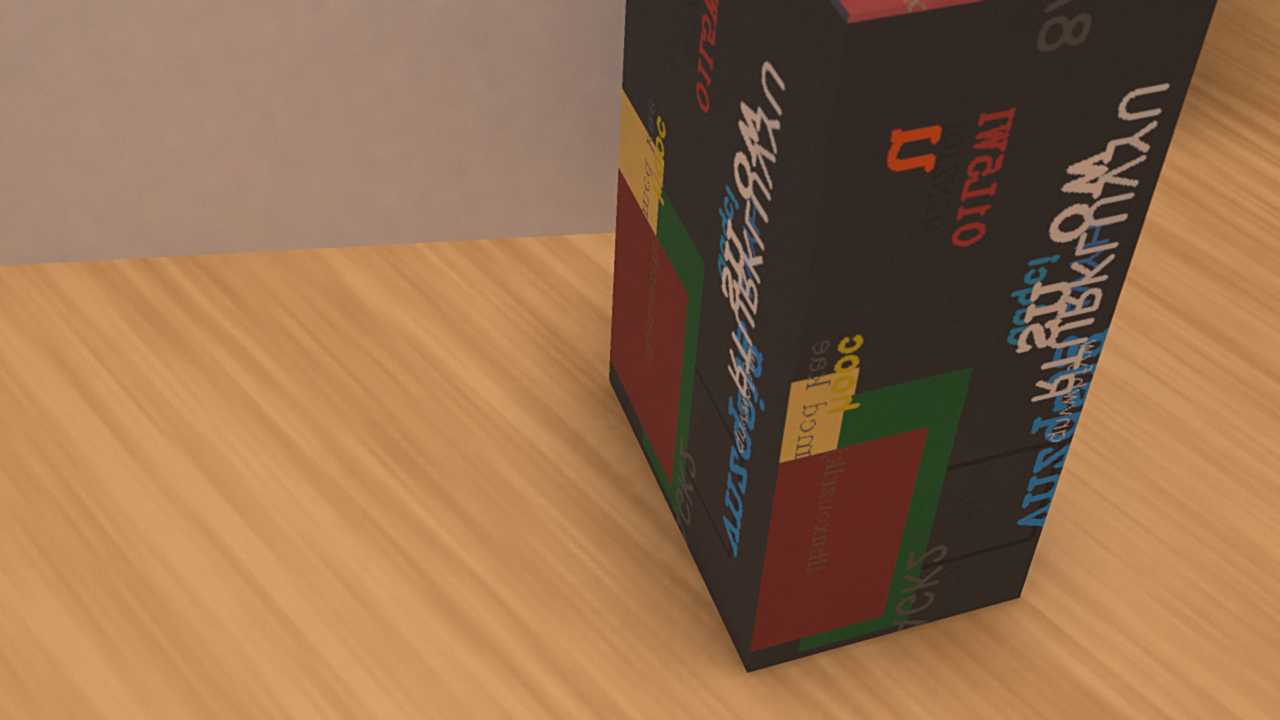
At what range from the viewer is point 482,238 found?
0.455 meters

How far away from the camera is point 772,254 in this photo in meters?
0.293

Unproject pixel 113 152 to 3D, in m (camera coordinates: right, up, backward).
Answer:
(-0.131, 0.052, -0.420)

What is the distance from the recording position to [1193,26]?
27.0 cm

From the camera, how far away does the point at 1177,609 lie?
377 millimetres

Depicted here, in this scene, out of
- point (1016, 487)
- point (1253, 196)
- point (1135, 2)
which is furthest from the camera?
point (1253, 196)

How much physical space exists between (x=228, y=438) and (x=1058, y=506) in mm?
197

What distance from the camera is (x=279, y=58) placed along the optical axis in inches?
16.02

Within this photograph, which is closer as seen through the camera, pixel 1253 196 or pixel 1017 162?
pixel 1017 162

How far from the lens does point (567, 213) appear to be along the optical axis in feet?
1.487

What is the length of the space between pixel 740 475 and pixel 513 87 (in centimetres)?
13.6

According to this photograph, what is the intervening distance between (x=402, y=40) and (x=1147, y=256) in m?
0.210

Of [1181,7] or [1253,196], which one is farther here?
[1253,196]

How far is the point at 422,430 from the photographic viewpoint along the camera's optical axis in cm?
40.5

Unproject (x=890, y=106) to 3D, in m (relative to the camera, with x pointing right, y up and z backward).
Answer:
(0.038, 0.039, -0.259)

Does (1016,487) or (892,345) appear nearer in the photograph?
(892,345)

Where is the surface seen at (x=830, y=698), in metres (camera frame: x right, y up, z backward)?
(0.040, -0.071, -0.356)

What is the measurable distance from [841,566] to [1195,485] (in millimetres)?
111

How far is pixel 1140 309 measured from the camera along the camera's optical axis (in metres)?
0.447

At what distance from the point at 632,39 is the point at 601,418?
104 mm

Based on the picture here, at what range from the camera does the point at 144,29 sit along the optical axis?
0.396 metres

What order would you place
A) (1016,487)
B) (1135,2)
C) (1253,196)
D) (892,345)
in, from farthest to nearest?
1. (1253,196)
2. (1016,487)
3. (892,345)
4. (1135,2)

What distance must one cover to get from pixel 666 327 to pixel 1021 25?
0.126 m
